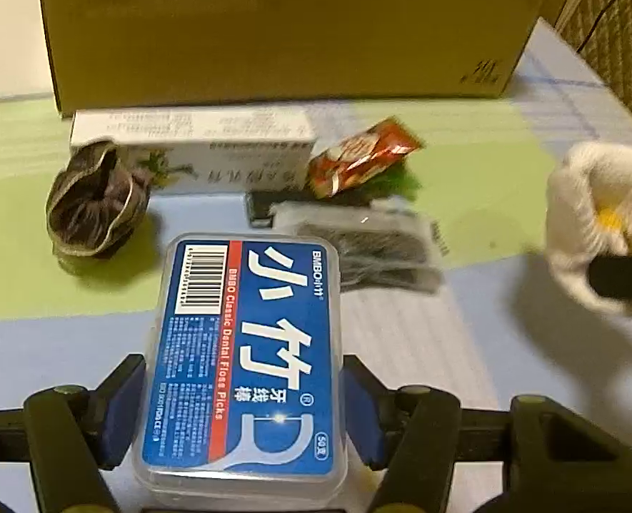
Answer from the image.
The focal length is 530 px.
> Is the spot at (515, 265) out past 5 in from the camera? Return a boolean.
true
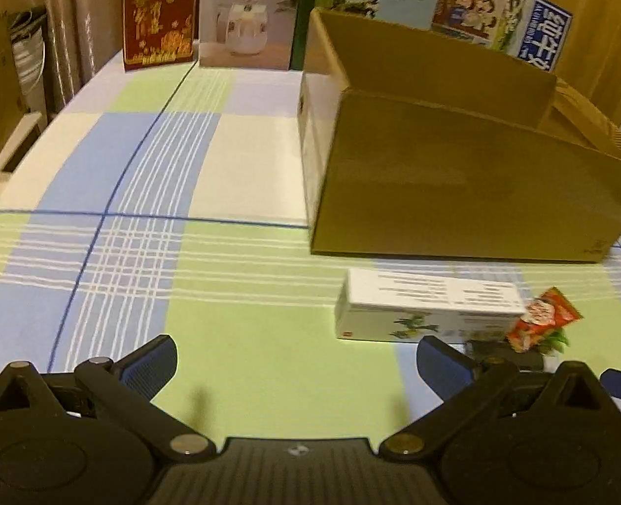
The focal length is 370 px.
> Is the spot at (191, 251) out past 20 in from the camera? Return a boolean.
false
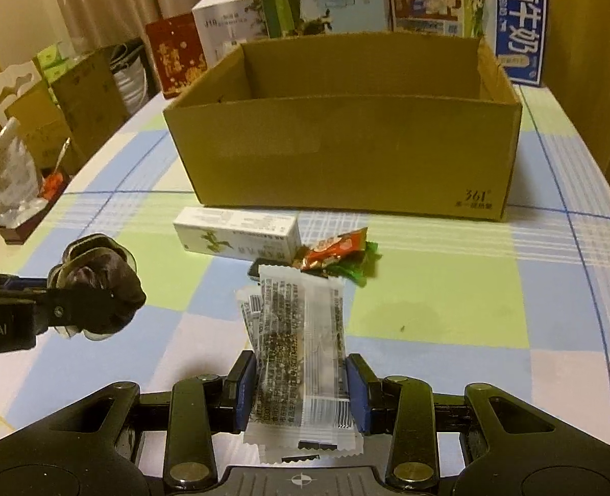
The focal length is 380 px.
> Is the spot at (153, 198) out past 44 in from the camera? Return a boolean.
false
